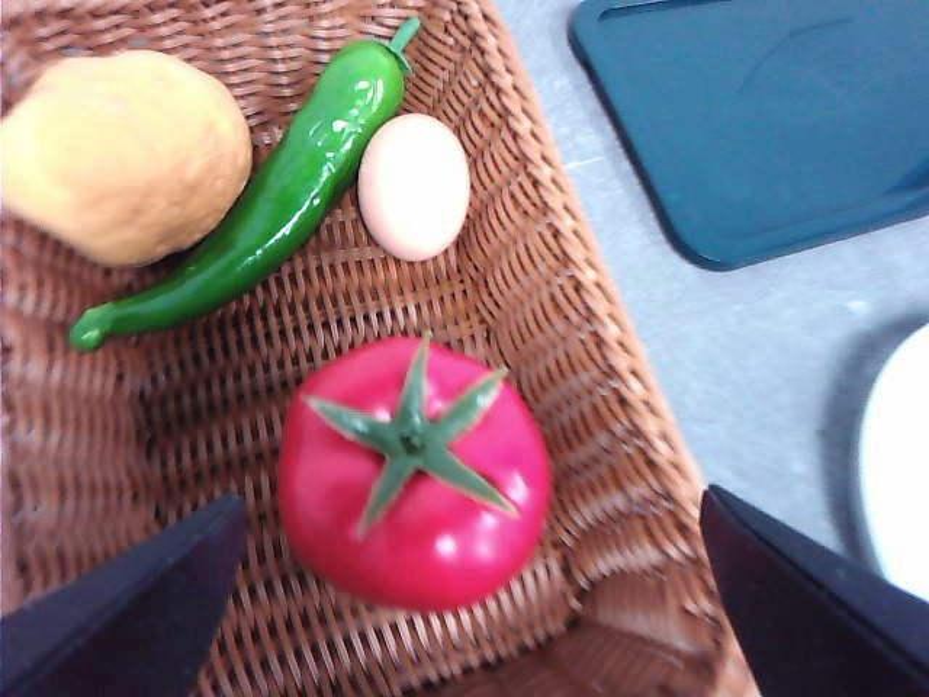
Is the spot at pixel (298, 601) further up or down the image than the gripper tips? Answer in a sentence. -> The spot at pixel (298, 601) is further down in the image.
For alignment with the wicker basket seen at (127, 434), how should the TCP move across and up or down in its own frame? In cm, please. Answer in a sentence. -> Aligning the claw with the wicker basket seen at (127, 434) in the end effector's frame takes 12.0 cm to the left and 3.5 cm down.
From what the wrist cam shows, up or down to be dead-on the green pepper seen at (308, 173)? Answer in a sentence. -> To point straight at the green pepper, the robot's hand shifts in its camera picture up.
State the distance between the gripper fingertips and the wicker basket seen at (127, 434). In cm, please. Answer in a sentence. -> The wicker basket lies roughly 15.7 cm from the fingertips.
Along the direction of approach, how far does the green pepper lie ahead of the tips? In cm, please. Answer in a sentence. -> The gripper's remaining advance to be level with the green pepper is 15.5 cm.
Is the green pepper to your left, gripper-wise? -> Yes.
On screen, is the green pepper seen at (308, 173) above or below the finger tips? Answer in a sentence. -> In the image, the green pepper seen at (308, 173) is above the finger tips.
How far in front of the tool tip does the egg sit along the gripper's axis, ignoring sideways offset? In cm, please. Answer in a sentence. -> Measured along the approach axis, the fingertips are short of the egg by 14.6 cm.
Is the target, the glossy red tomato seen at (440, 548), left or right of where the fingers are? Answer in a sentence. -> From the hand's current position, the glossy red tomato is to the left.
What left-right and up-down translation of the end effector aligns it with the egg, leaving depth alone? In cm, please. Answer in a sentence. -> In its own frame, the gripper should go toward the egg by 2.4 cm to the left and 4.3 cm up.
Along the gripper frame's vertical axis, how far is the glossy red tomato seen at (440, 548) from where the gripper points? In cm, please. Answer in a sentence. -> In gripper coordinates, the vertical correction needed to align with the glossy red tomato seen at (440, 548) is 3.7 cm down.
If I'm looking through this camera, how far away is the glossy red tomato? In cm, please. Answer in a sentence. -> The glossy red tomato sits 17.1 cm from the camera.
